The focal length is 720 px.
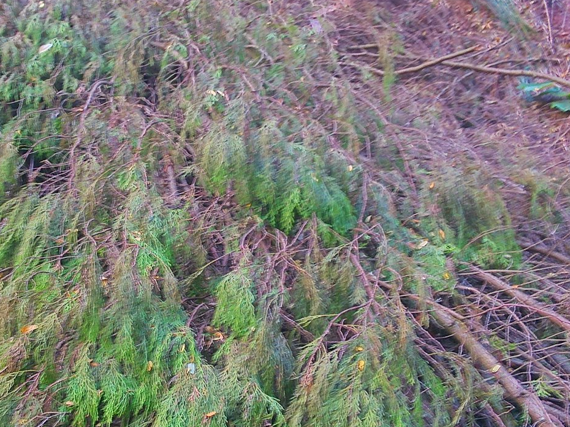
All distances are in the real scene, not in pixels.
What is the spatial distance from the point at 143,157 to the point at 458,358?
1.80 meters

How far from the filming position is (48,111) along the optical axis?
4.18 metres

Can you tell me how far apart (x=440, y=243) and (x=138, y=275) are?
152 centimetres

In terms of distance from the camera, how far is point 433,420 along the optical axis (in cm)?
295

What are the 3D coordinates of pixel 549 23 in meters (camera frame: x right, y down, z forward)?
(2.13, -1.55, 6.06)

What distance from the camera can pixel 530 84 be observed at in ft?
18.6

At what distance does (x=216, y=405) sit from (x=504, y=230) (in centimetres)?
187

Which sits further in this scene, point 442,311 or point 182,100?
point 182,100

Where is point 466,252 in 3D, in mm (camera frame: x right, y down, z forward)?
(902, 189, 3782)

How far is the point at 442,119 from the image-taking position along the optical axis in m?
5.11

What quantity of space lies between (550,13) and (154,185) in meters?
4.11

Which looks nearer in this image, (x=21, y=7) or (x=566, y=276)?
(x=566, y=276)

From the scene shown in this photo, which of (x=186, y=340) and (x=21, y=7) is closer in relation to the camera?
(x=186, y=340)

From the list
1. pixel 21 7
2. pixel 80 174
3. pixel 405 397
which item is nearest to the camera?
pixel 405 397

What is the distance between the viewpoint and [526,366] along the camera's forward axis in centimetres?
331

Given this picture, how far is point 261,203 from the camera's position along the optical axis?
139 inches

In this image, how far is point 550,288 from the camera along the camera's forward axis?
3.63 metres

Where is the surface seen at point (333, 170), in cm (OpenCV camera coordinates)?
(24, -22, 371)

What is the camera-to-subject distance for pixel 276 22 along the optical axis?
504 cm

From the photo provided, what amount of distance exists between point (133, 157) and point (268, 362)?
4.52ft

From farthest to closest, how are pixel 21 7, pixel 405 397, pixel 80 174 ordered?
pixel 21 7, pixel 80 174, pixel 405 397

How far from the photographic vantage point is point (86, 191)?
340 centimetres

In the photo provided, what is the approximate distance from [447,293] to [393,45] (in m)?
2.61
